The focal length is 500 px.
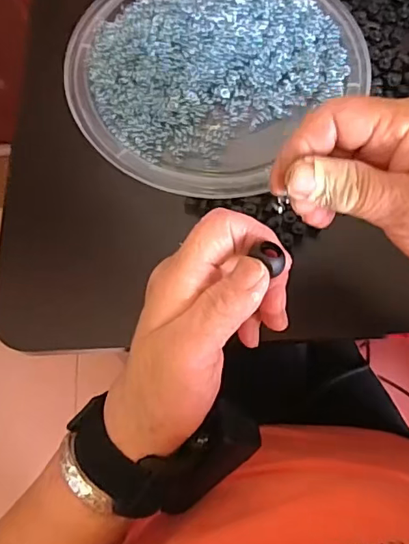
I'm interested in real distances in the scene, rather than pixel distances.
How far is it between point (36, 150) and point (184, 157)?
0.496 meters

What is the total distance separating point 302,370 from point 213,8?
0.351 metres

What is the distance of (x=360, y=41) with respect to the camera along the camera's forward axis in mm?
400

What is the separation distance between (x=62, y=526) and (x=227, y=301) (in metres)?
0.142

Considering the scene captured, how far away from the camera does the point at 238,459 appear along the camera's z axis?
295mm

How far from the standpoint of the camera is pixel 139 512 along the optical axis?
25.5 cm

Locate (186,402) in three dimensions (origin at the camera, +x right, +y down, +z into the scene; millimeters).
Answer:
(-7, 56, 222)

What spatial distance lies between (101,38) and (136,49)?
33mm

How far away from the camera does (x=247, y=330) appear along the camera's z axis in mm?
281

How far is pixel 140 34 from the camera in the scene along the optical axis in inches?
15.72

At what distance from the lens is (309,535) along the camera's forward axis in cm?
24.4

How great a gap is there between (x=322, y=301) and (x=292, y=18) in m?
0.235

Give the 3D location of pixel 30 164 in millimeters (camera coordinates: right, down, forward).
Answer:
(-271, -171, 800)

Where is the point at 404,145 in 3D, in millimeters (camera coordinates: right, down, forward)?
(86, -54, 210)

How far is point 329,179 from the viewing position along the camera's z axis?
213mm

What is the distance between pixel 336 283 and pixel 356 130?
198 mm

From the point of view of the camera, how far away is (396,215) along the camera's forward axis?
0.206 m

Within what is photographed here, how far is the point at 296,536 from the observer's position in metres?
0.243
